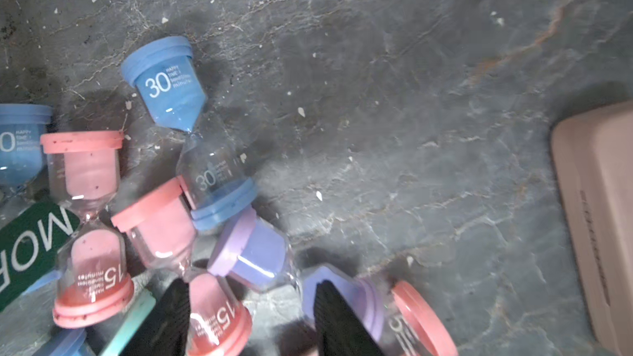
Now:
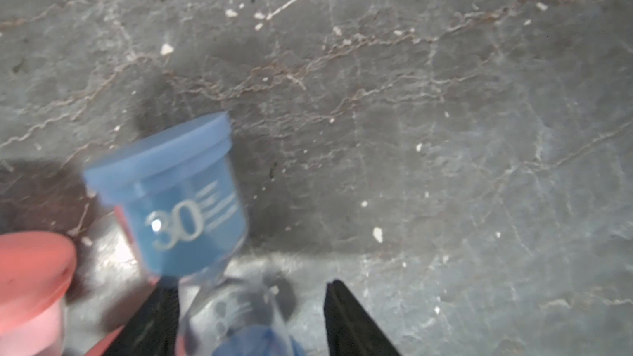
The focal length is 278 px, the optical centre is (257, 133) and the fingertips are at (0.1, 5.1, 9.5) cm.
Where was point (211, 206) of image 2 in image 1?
[175, 76]
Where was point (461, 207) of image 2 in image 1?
[348, 88]
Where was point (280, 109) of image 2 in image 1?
[230, 44]
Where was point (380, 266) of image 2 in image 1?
[306, 132]
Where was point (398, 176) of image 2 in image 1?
[306, 73]
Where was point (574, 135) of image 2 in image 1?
[406, 35]
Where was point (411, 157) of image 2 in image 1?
[311, 61]
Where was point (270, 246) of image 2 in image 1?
[237, 127]
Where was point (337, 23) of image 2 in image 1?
out of view
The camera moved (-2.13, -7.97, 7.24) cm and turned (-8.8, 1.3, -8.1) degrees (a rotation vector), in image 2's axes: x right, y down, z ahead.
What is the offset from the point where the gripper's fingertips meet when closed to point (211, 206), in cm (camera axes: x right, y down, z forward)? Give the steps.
Same point in image 1: (175, 76)
Lens distortion: small
Without the rotation = (175, 76) rotated by (8.8, -1.3, 8.1) degrees = (176, 17)
Parallax in y = 17 − 206 = -189 px
Pixels from centre = 17 − 133 = -116 px
Depth = (focal length × move down − pixels from centre × move ahead) / parallax = (278 × (-7.97) − (-116) × 7.24) / (-189) = (-2215.66 − (-839.84)) / (-189) = -1375.82 / (-189) = 7.3 cm
Right of the camera = (x − centre x) × depth / focal length = (211 − 257) × 7.3 / 278 = -1.2 cm
Down from the camera = (y − centre y) × depth / focal length = (206 − 133) × 7.3 / 278 = 1.9 cm
Offset = (right, down, depth) − fingertips = (-1.2, 1.9, 7.3) − (0.1, 5.1, 9.5) = (-1.3, -3.2, -2.2) cm
Would closing now pinch that exact spot? no
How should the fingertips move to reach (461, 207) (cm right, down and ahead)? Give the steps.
Same point in image 1: (348, 88)
Lens distortion: small
Without the rotation = (348, 88) rotated by (8.8, -1.3, 8.1) degrees = (353, 57)
Parallax in y = 57 − 207 = -150 px
Pixels from centre = 57 − 133 = -76 px
Depth = (focal length × move down − pixels from centre × move ahead) / parallax = (278 × (-7.97) − (-76) × 7.24) / (-150) = (-2215.66 − (-550.24)) / (-150) = -1665.42 / (-150) = 11.1 cm
Right of the camera ≈ 8.2 cm
Down from the camera ≈ 2.8 cm
Offset = (right, down, depth) − fingertips = (8.2, 2.8, 11.1) − (0.1, 5.1, 9.5) = (8.1, -2.3, 1.6) cm
Would closing now pinch that exact spot? no
